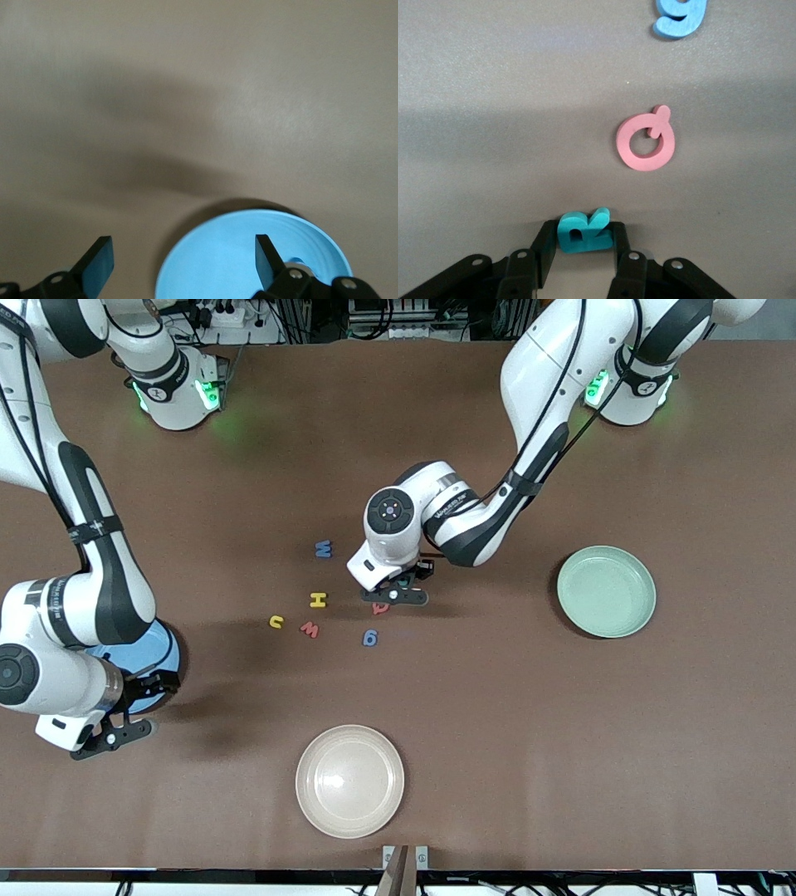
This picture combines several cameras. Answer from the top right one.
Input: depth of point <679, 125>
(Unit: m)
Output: Somewhere near 0.139 meters.
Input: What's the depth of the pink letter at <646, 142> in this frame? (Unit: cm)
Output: About 14.1 centimeters from the camera.
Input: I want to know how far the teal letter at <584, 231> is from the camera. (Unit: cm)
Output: It's roughly 14.6 centimeters from the lens.
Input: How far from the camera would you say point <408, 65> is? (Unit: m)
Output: Looks like 0.132 meters.
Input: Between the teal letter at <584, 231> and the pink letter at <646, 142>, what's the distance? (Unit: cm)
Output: Somewhere around 6.6 centimeters.
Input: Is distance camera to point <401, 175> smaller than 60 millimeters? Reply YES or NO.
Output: NO.
